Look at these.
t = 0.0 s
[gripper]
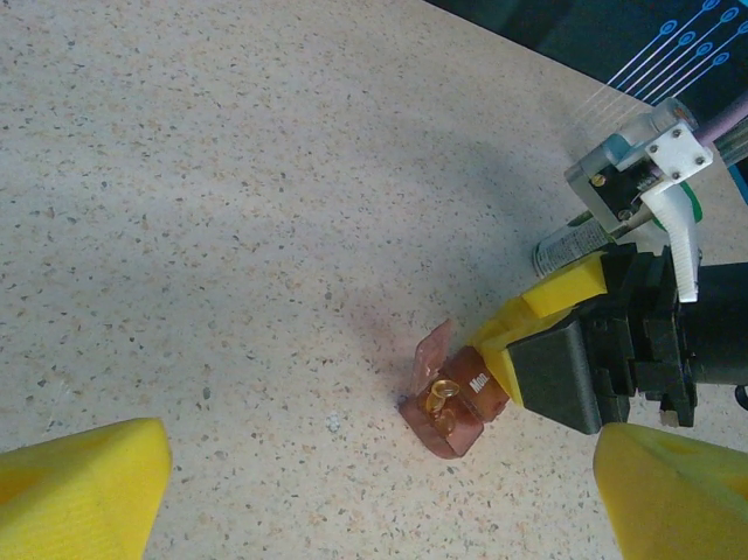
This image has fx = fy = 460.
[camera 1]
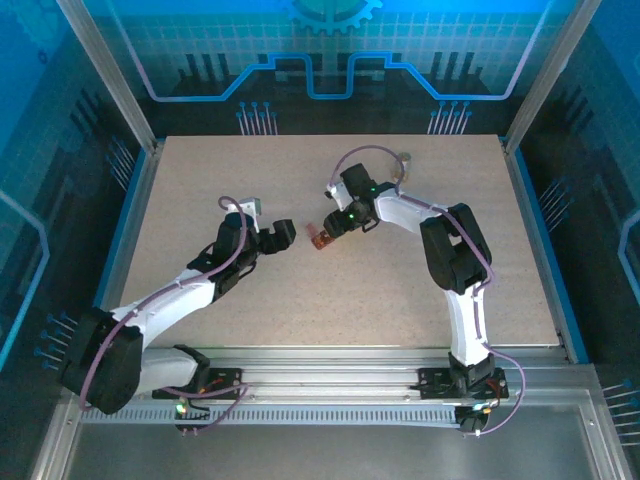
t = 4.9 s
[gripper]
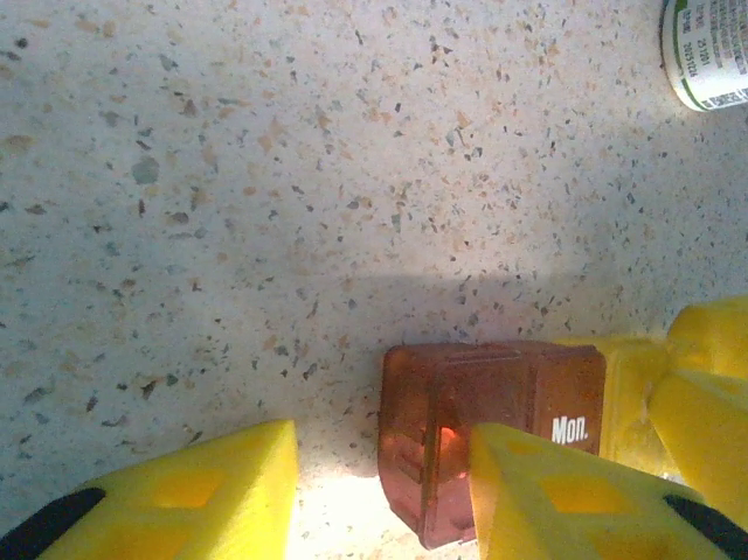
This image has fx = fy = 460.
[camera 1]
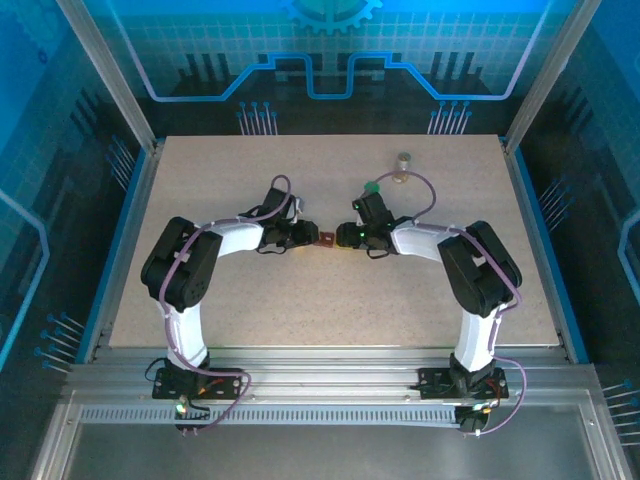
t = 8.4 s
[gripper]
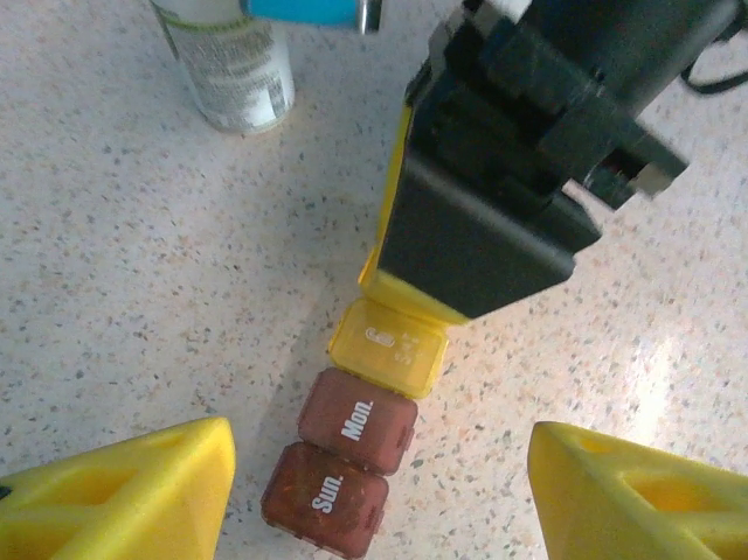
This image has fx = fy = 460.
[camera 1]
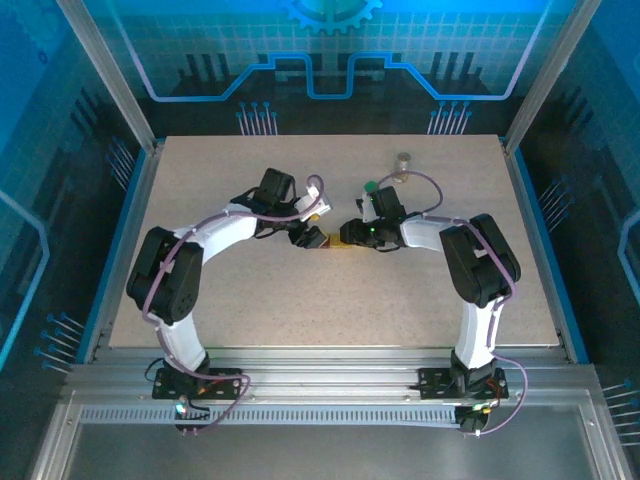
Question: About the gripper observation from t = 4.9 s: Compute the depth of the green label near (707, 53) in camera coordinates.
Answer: approx. 15.5 cm

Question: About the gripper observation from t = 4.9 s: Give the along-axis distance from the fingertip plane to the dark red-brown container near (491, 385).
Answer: approx. 1.0 cm

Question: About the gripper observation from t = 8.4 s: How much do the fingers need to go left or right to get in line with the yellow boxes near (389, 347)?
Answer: right 0.3 cm

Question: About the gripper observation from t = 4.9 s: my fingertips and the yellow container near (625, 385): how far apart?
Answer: approx. 7.0 cm

